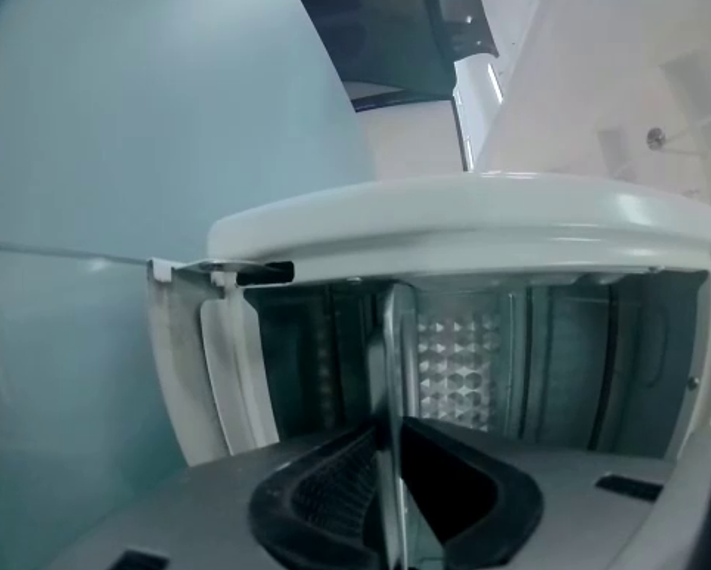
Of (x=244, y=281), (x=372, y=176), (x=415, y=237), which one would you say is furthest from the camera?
(x=372, y=176)

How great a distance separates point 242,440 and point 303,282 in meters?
0.071

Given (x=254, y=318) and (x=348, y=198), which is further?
(x=254, y=318)

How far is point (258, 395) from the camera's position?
0.281ft

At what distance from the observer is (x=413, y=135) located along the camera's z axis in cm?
52.7

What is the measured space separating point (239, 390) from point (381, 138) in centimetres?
65.3

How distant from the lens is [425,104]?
0.517 meters

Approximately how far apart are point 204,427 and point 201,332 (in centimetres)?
3.4

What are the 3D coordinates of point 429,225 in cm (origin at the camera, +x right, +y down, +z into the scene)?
(2.0, -1.6, 5.7)

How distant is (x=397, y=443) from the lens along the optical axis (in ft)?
0.285

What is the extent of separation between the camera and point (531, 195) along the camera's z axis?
0.048 meters

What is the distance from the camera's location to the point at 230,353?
3.16 inches

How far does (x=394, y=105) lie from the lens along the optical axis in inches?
21.26

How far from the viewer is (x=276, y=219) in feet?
0.233

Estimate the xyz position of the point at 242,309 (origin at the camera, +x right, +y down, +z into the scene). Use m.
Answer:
(-0.045, 0.009, 0.085)

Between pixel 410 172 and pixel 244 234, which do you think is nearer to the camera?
pixel 244 234

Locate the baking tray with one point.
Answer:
[388, 384]
